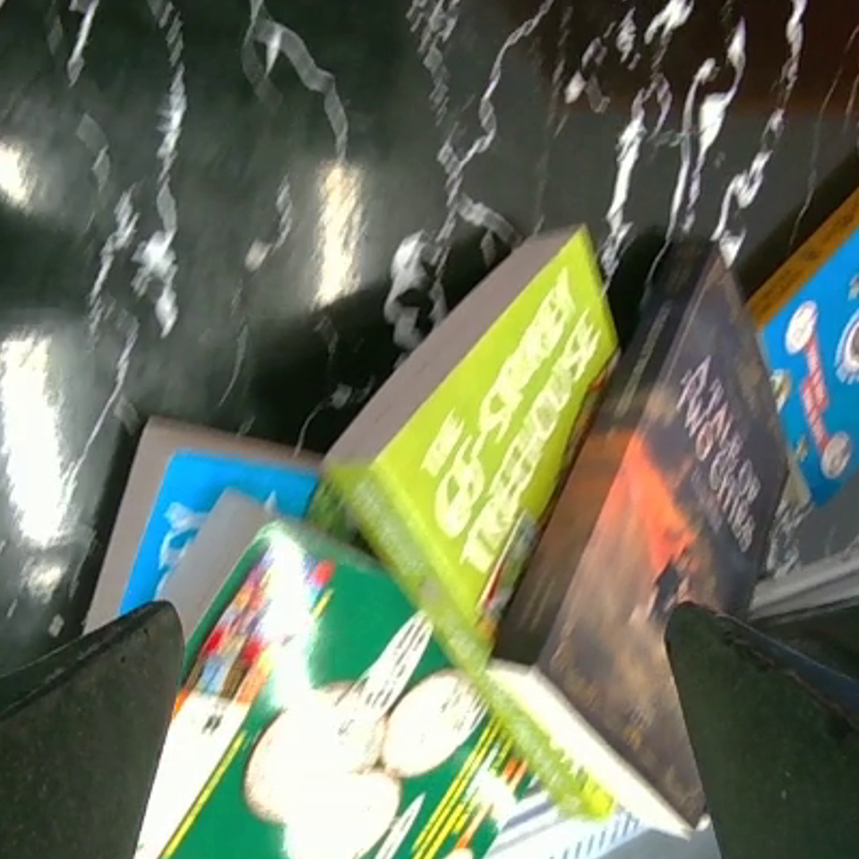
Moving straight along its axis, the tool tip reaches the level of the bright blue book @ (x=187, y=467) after 3.4 in.
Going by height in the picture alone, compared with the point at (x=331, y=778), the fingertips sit higher.
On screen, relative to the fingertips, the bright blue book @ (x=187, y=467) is higher.
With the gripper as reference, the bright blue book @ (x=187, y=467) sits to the left.
